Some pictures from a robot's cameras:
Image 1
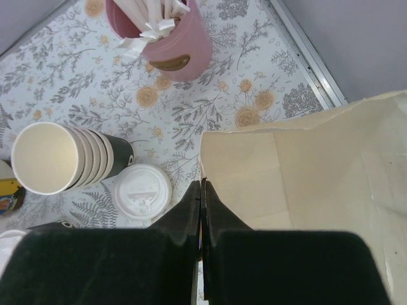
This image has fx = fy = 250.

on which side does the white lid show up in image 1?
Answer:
Left
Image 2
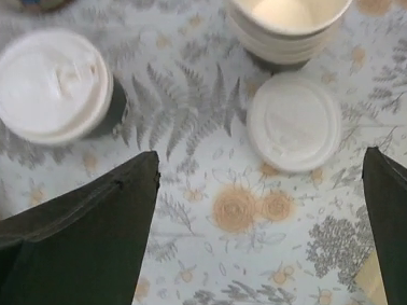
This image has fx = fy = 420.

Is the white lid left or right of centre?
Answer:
Right
